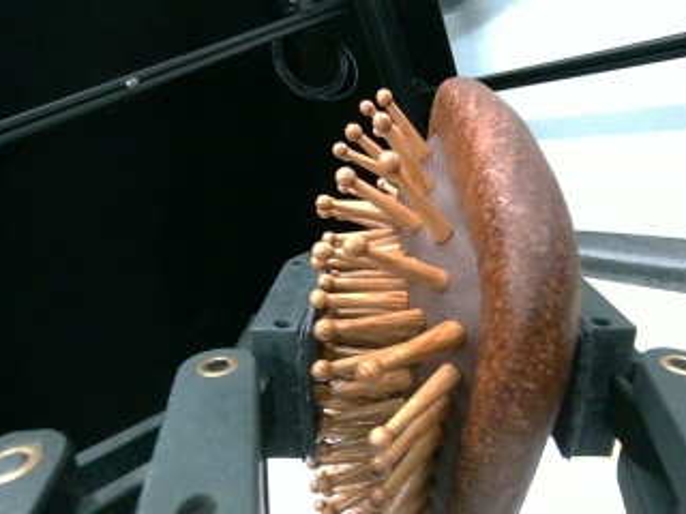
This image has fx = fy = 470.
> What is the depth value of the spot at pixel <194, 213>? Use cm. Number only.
127.2
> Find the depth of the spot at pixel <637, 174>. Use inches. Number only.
50.2
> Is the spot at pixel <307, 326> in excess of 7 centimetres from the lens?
Yes.
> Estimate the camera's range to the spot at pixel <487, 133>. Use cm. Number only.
7.7
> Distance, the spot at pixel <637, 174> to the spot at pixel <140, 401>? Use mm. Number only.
1517
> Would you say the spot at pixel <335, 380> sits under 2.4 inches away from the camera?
No.
